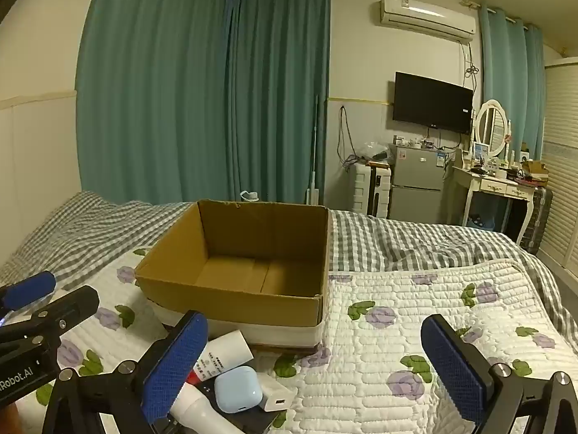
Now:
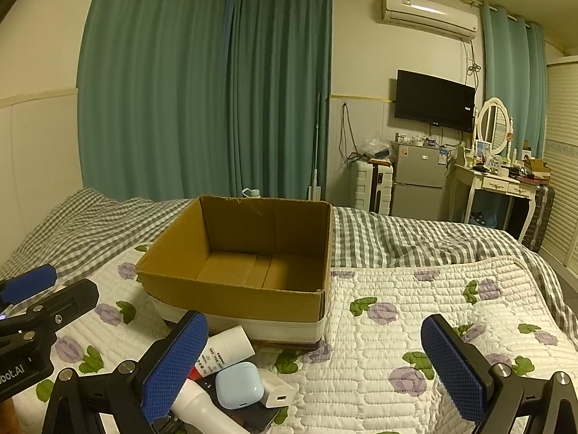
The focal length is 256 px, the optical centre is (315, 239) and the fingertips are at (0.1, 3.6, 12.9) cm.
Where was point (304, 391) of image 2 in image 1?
[303, 395]
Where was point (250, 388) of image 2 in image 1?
[249, 392]
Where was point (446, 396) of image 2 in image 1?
[444, 399]
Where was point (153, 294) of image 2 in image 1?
[152, 299]
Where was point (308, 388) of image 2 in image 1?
[306, 392]
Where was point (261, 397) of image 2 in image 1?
[260, 401]
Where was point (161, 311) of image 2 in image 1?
[160, 315]
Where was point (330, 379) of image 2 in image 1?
[328, 383]
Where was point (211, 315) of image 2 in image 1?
[210, 319]
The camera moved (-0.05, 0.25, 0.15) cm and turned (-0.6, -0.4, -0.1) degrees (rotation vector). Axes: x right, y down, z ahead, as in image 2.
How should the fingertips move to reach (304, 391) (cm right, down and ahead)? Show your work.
In image 1: (303, 395)
Lens distortion: too large to triangulate
Depth: about 24.3 cm
Right of the camera: about -1.2 cm
Down from the camera: about 16.6 cm
Offset = (right, down, depth) - fingertips = (-1.2, 16.6, 24.3) - (0.1, 3.6, 12.9) = (-1.3, 13.0, 11.4) cm
Would closing now pinch that exact spot? no
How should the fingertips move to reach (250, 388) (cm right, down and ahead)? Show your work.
In image 1: (249, 392)
Lens distortion: too large to triangulate
Depth: about 20.9 cm
Right of the camera: about -6.2 cm
Down from the camera: about 14.2 cm
Offset = (right, down, depth) - fingertips = (-6.2, 14.2, 20.9) - (0.1, 3.6, 12.9) = (-6.3, 10.6, 8.0) cm
Would closing now pinch that exact spot? no
